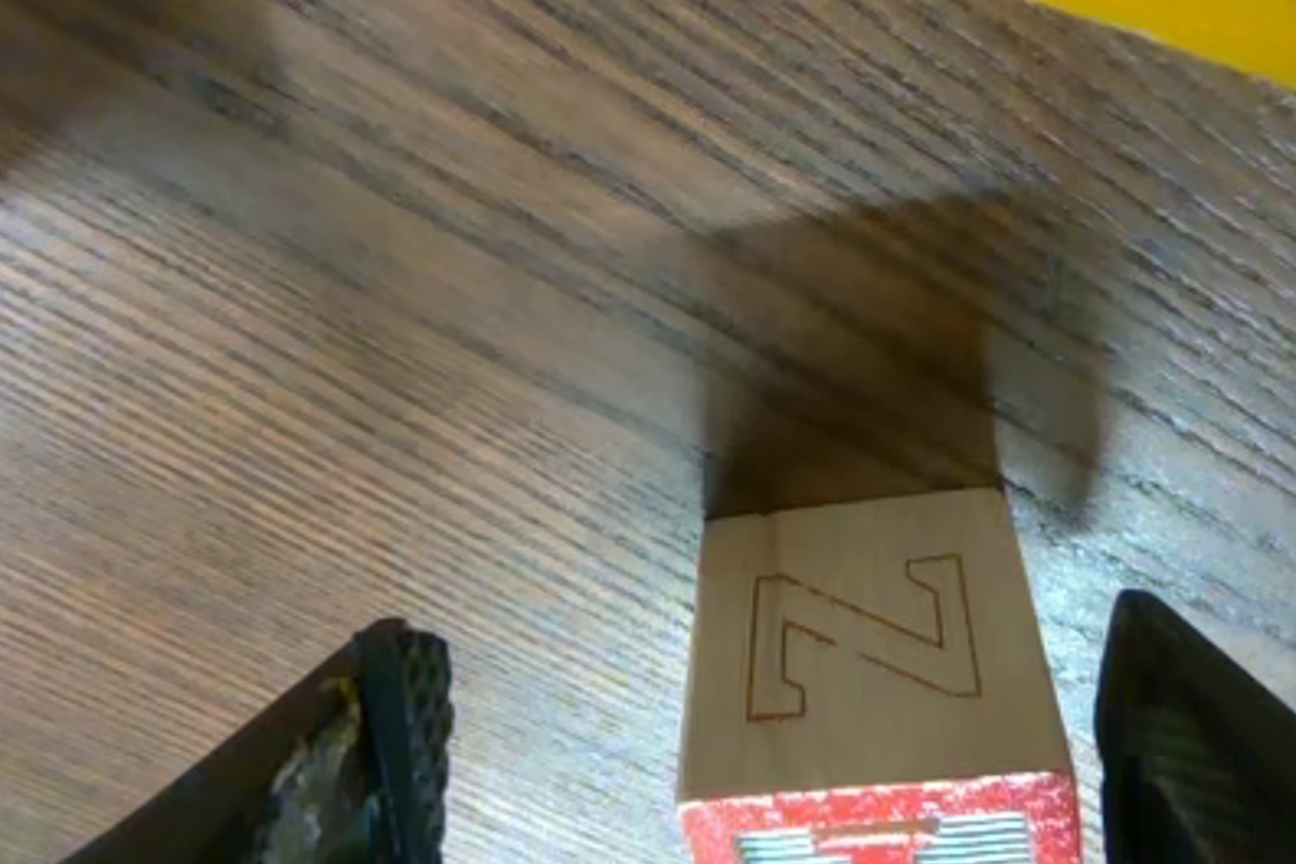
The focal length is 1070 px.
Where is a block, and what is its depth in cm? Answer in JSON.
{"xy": [875, 738], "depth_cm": 8.0}
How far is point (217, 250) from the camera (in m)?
0.09
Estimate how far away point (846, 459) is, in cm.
10.0
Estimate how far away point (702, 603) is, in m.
0.10
